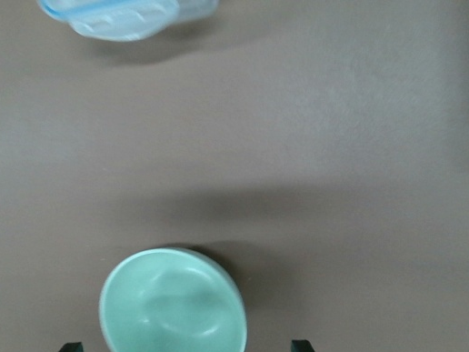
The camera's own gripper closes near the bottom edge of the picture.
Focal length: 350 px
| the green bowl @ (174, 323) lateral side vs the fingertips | Left. |
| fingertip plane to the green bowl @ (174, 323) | 184 millimetres. |
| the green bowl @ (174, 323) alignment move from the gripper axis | Left: 25 millimetres and down: 66 millimetres. |
